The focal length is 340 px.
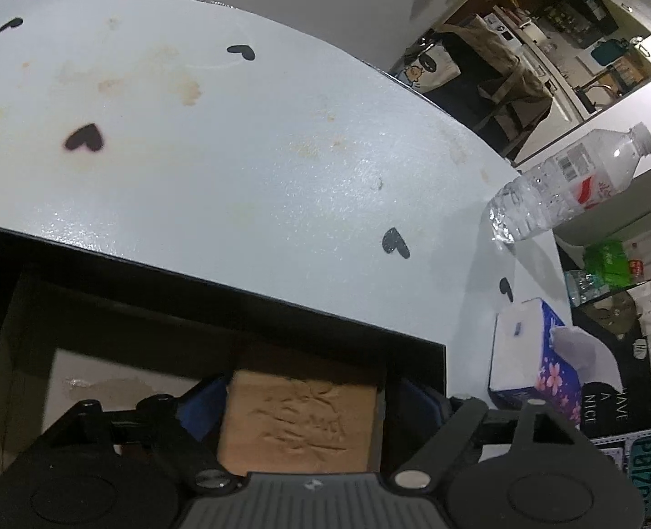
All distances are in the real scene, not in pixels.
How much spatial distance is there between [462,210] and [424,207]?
6.3 centimetres

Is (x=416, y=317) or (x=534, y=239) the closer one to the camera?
(x=416, y=317)

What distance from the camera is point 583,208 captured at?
10.97 inches

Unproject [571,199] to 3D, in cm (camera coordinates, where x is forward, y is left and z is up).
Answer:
(27.6, -25.1, 7.4)

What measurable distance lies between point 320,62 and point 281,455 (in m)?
0.352

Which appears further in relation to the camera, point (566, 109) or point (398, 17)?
point (566, 109)

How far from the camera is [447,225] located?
0.307 m

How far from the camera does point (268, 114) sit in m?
0.246

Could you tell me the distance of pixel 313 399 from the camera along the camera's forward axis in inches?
6.07

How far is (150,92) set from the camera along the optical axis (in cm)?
20.1

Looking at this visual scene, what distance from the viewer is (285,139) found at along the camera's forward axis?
244 millimetres

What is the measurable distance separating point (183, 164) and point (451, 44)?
0.894 metres

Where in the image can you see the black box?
(204, 279)

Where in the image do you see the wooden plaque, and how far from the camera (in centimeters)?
(300, 424), 14.6 centimeters

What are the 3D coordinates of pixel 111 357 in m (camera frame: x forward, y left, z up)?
(0.131, 0.100, -0.041)

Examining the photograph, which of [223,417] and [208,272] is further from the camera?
[208,272]

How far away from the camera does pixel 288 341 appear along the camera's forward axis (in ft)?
0.499

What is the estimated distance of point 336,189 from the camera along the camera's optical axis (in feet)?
0.814

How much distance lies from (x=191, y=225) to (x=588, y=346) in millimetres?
308
